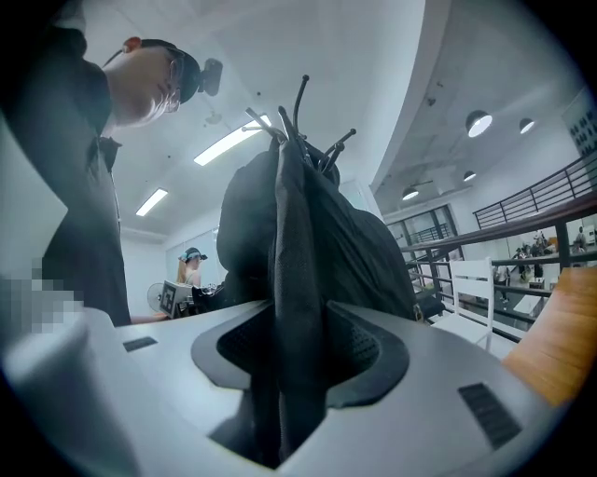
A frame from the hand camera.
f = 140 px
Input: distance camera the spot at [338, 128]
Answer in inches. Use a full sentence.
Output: Measured from the camera, the spot at [338, 128] is 83.2 inches away.
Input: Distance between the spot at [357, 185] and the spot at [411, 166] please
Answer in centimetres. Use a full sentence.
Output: A straight line from the spot at [357, 185] to the spot at [411, 166] would be 251.7 centimetres long.
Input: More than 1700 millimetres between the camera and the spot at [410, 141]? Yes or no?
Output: yes
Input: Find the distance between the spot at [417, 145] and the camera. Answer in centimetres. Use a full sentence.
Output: From where the picture was taken, the spot at [417, 145] is about 245.6 centimetres away.
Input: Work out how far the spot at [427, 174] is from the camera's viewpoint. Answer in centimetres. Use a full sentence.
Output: Looking through the camera, the spot at [427, 174] is about 315.8 centimetres away.
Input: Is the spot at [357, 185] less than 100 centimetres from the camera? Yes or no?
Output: no
